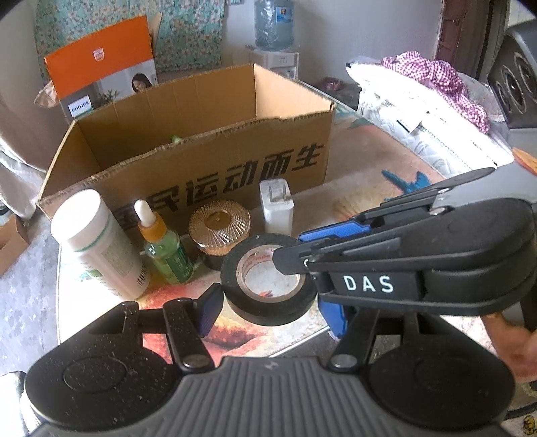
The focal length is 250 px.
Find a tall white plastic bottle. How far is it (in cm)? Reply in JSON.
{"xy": [100, 242], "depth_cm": 16.3}
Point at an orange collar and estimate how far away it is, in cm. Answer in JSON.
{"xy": [153, 230], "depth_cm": 18.1}
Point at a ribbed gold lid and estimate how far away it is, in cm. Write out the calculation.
Pixel: (220, 223)
Edges: (196, 244), (242, 206)
Apparent size = sqrt((242 - 196)**2 + (244 - 206)**2) = 60 px
Physical size ~ 5.7 cm
Distance = focal length * physical size / apparent size = 250 * 5.7 / 60 = 23.8 cm
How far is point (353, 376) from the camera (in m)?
0.053
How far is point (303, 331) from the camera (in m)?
0.208
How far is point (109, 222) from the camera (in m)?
0.172
